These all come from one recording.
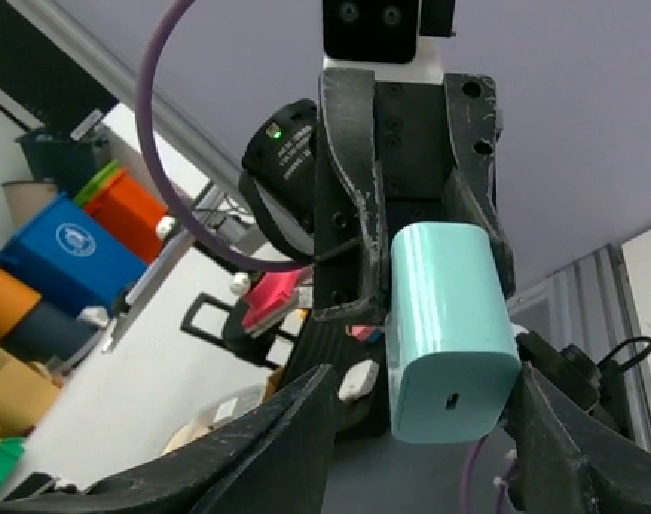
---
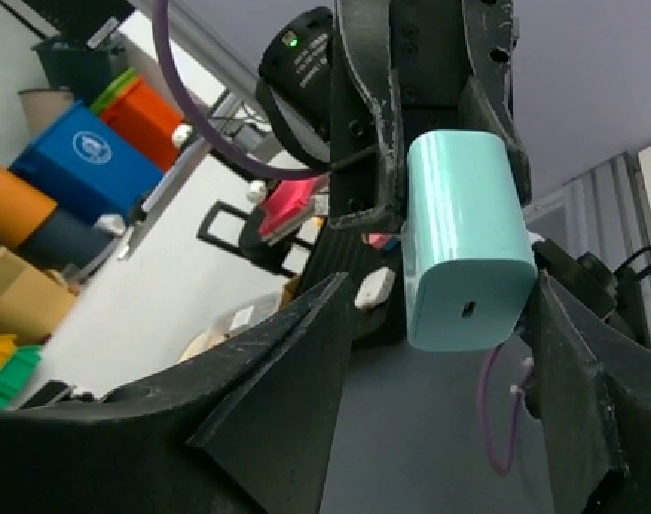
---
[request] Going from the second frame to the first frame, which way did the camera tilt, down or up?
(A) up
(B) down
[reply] A
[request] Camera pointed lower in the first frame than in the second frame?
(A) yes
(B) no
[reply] B
